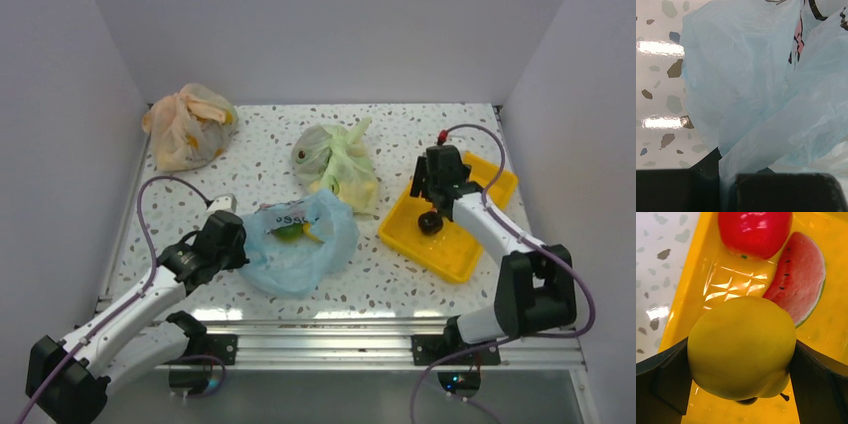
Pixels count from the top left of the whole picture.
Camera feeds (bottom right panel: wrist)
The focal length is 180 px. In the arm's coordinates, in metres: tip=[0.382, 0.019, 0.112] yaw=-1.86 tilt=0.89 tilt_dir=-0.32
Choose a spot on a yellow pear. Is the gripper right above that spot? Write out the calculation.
Yellow pear: at (742, 347)
Spot straight below the gripper: (741, 340)
Offset right in the image ≈ -0.002 m
Offset up in the image ≈ 0.002 m
Image right, in the arm's axes = (cos(yaw), sin(yaw)) = (cos(-1.86), sin(-1.86)) = (-0.285, -0.958)
Image up, in the arm's axes = (-sin(yaw), cos(yaw)) = (0.958, -0.285)
Move = offset right × image right + offset up × image up = -0.002 × (-0.285, -0.958) + 0.002 × (0.958, -0.285) = (0.002, 0.001) m
Target = tip + move = (0.382, 0.019) + (0.002, 0.001) = (0.384, 0.020) m
Length of the move = √(0.002² + 0.001²) = 0.002 m
Lined up (within 0.02 m)? 0.002 < 0.02, so yes
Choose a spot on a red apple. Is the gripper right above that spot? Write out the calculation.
Red apple: at (753, 229)
Spot straight below the gripper: (741, 340)
Offset right in the image ≈ 0.011 m
Offset up in the image ≈ 0.106 m
Image right, in the arm's axes = (cos(yaw), sin(yaw)) = (cos(-1.86), sin(-1.86)) = (-0.285, -0.958)
Image up, in the arm's axes = (-sin(yaw), cos(yaw)) = (0.958, -0.285)
Move = offset right × image right + offset up × image up = 0.011 × (-0.285, -0.958) + 0.106 × (0.958, -0.285) = (0.098, -0.041) m
Target = tip + move = (0.382, 0.019) + (0.098, -0.041) = (0.480, -0.022) m
Length of the move = √(0.098² + (-0.041)²) = 0.106 m
Lined up (within 0.02 m)? 0.106 ≥ 0.02, so no
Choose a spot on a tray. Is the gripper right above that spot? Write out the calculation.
Tray: at (847, 321)
Spot straight below the gripper: (741, 340)
Offset right in the image ≈ 0.156 m
Offset up in the image ≈ 0.017 m
Image right, in the arm's axes = (cos(yaw), sin(yaw)) = (cos(-1.86), sin(-1.86)) = (-0.285, -0.958)
Image up, in the arm's axes = (-sin(yaw), cos(yaw)) = (0.958, -0.285)
Move = offset right × image right + offset up × image up = 0.156 × (-0.285, -0.958) + 0.017 × (0.958, -0.285) = (-0.028, -0.154) m
Target = tip + move = (0.382, 0.019) + (-0.028, -0.154) = (0.354, -0.135) m
Length of the move = √((-0.028)² + (-0.154)²) = 0.157 m
Lined up (within 0.02 m)? 0.157 ≥ 0.02, so no
